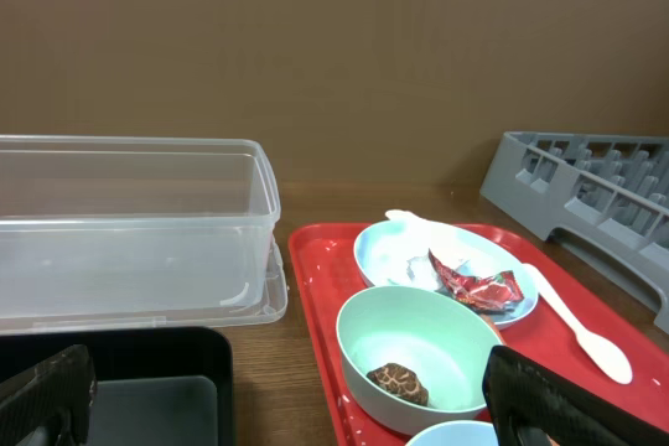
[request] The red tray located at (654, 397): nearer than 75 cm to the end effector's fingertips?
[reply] Yep
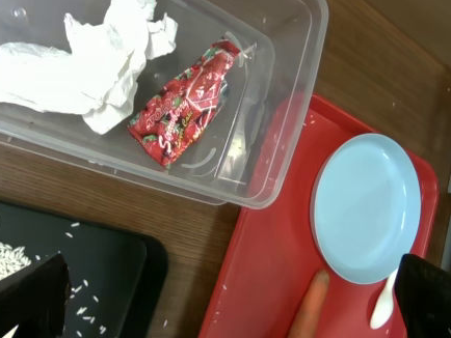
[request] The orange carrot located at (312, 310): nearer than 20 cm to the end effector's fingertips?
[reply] Nope
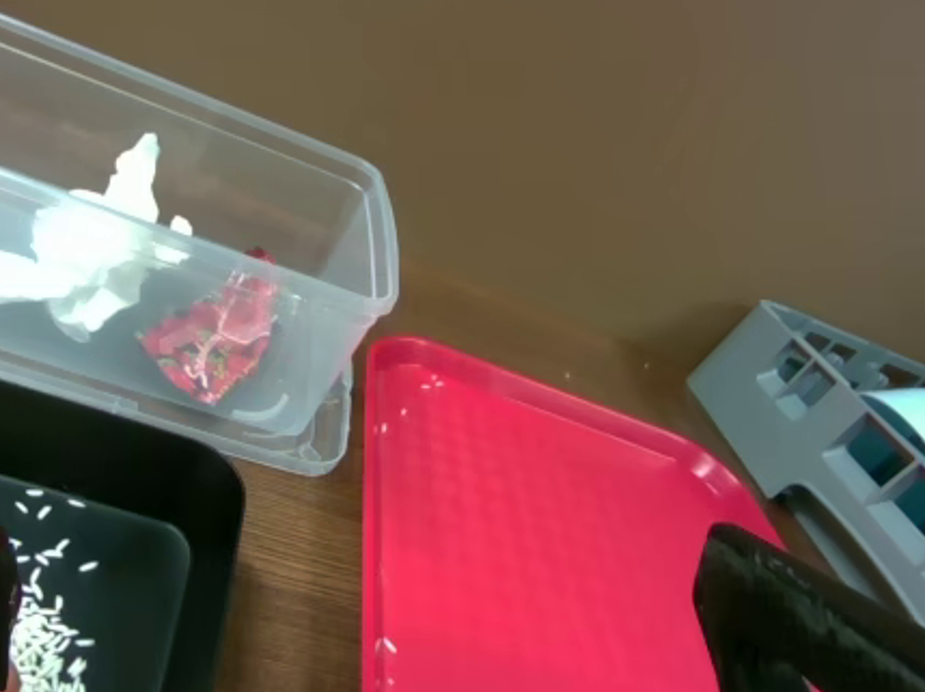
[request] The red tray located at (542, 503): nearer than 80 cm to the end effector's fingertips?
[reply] Yep
